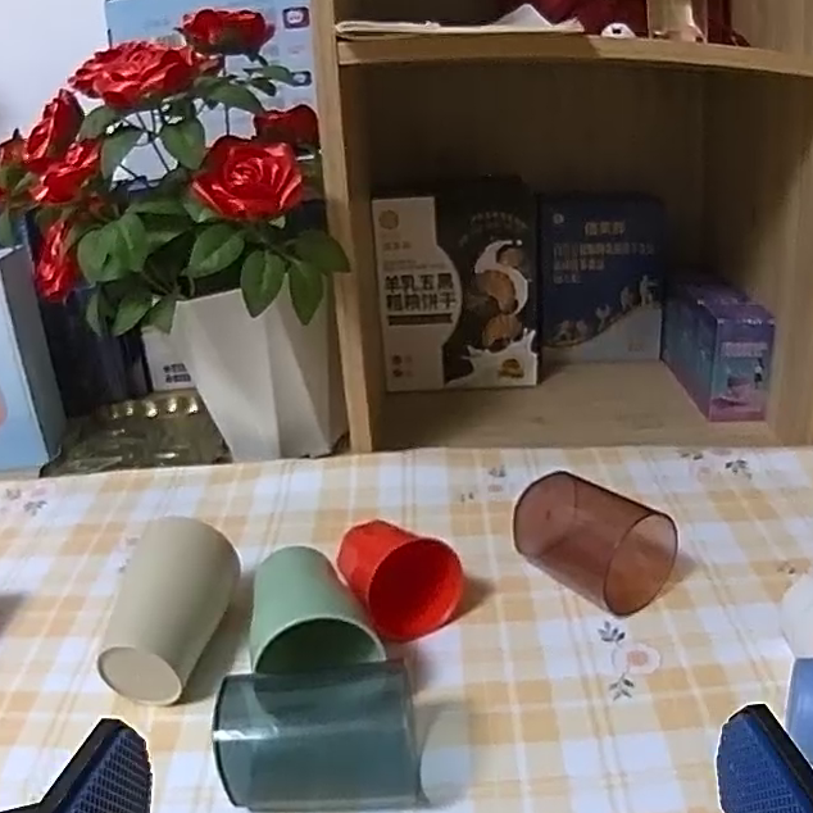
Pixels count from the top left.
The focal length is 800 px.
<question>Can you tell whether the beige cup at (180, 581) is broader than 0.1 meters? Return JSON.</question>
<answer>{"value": false}</answer>
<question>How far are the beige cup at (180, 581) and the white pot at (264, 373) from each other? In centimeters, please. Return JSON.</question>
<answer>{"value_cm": 27.1}</answer>
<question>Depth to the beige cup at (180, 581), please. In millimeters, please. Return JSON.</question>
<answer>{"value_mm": 450}</answer>
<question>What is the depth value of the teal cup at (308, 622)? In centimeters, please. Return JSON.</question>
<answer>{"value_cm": 42.6}</answer>
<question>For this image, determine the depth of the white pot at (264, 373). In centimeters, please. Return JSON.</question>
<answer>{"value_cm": 66.8}</answer>
